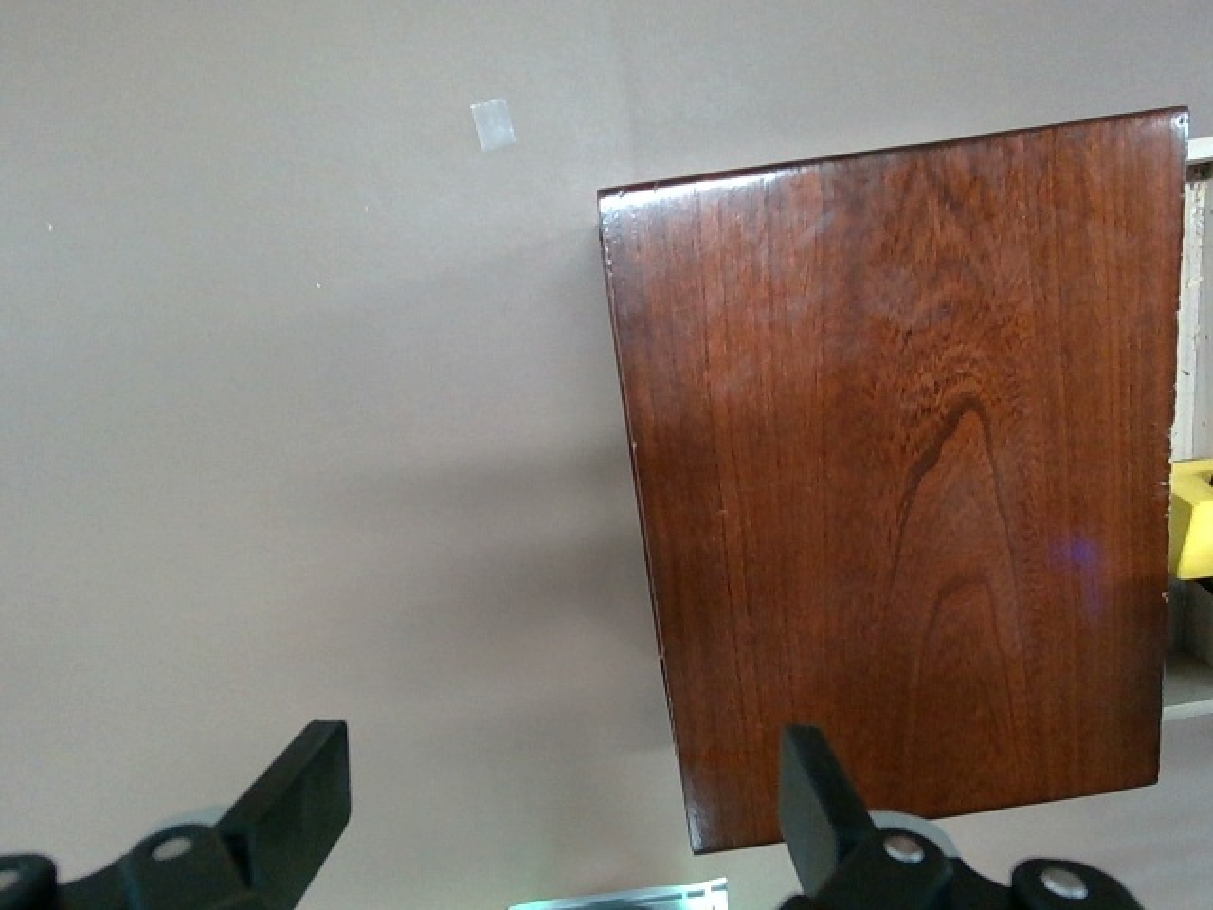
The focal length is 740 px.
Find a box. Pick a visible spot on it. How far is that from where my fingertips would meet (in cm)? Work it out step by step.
Where the fingertips would meet: pixel (566, 741), depth ≈ 16.4 cm
Box: pixel (891, 474), depth ≈ 34.6 cm
Forward = object depth − fingertip depth = 34.6 − 16.4 = 18.2 cm
Right of the fingertips ≈ 14.2 cm
Down from the fingertips ≈ -5.7 cm
Total distance = √(forward² + right² + down²) = √(18.2² + 14.2² + (-5.7)²) = 23.8 cm
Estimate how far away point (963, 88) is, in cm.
50.2
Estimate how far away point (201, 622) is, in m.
0.577
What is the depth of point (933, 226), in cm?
32.1
